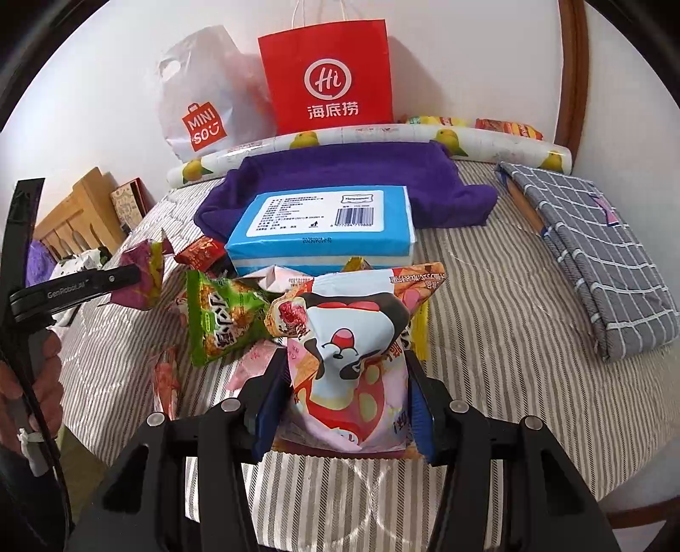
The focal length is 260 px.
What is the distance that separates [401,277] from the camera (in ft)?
0.300

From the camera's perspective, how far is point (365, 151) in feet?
1.303

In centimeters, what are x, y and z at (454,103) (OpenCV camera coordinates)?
(24.8, -42.3, 44.8)

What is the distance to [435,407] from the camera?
0.239 ft

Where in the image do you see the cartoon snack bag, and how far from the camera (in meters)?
(349, 361), 0.079 meters

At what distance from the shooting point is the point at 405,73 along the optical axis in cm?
41.1

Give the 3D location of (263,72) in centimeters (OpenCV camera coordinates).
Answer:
(-18.0, -47.4, 40.4)

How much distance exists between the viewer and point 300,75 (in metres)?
0.348

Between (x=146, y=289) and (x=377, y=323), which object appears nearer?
(x=377, y=323)

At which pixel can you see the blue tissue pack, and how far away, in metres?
[323, 229], 0.197 metres

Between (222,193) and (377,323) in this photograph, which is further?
(222,193)

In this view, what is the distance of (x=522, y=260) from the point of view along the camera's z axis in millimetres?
233

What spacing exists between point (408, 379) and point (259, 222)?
0.591 feet

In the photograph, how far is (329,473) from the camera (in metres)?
0.135

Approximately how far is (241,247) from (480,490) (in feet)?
0.713

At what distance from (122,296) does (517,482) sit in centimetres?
28.6

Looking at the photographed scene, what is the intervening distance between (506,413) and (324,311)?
15.7 centimetres

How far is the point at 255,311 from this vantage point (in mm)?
179

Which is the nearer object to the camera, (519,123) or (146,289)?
(146,289)
